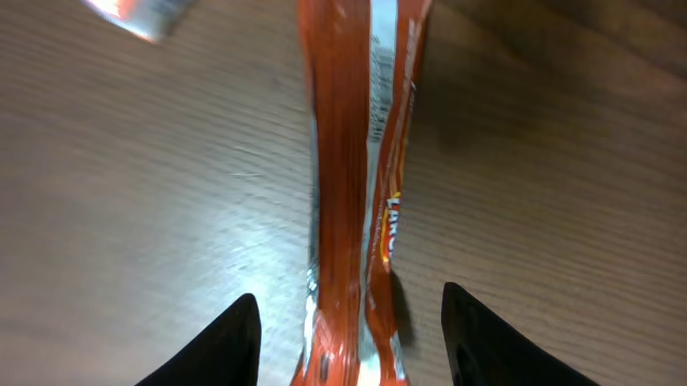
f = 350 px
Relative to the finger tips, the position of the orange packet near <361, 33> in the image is higher.
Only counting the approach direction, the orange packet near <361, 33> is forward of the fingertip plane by 6 cm.
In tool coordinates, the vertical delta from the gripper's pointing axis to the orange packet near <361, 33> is 7 cm up.
